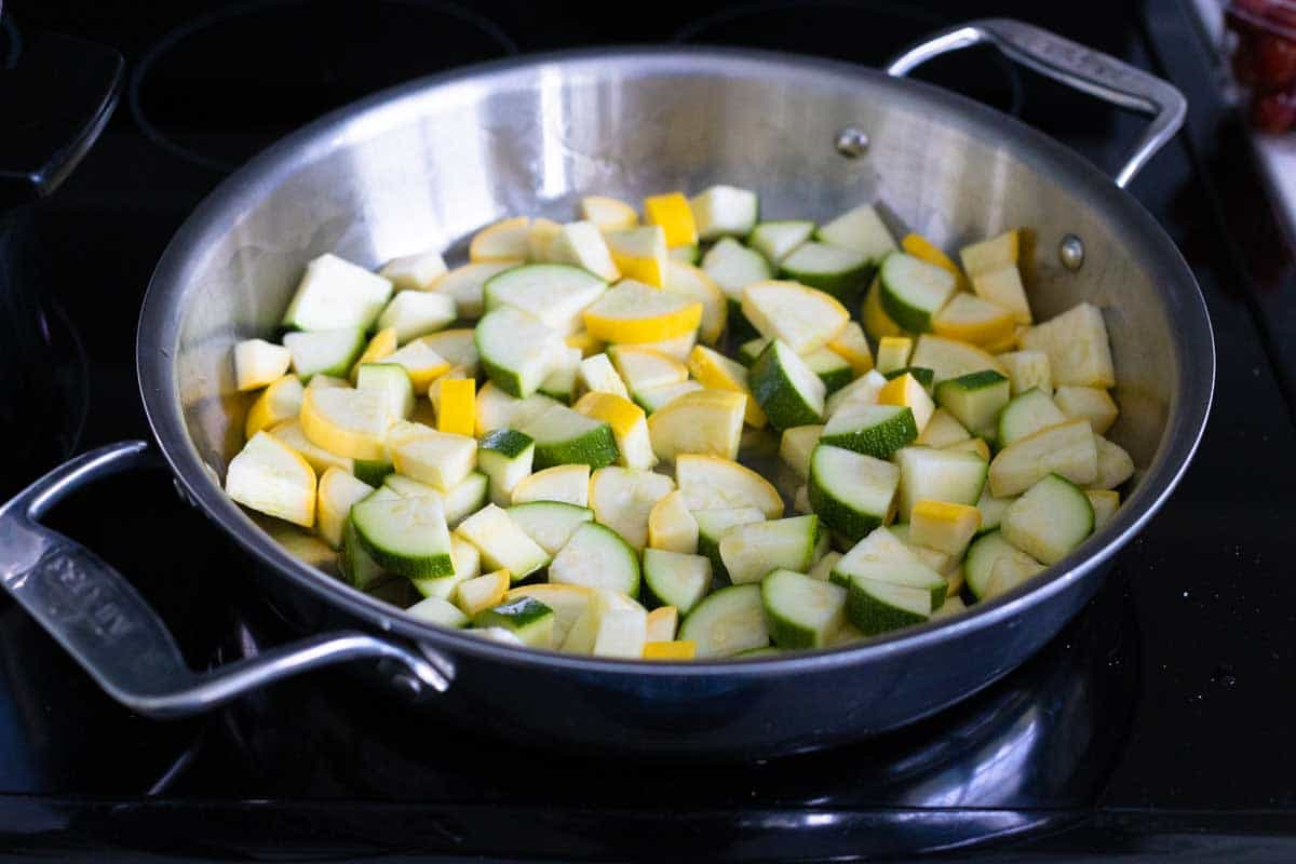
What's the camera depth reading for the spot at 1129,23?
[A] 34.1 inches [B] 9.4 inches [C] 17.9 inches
A
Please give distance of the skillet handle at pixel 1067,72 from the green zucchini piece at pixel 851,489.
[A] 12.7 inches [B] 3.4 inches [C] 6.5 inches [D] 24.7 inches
C
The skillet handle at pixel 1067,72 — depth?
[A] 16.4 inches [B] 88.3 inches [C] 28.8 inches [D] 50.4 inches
C
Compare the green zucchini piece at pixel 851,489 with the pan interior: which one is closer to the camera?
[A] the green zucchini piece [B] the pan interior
A
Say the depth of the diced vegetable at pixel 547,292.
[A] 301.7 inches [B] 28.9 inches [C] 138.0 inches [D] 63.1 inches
B
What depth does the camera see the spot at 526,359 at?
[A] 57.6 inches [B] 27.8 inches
B
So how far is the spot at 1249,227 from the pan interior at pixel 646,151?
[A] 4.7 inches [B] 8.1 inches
B
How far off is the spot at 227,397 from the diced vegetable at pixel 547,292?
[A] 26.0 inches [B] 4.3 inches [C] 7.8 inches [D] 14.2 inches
B
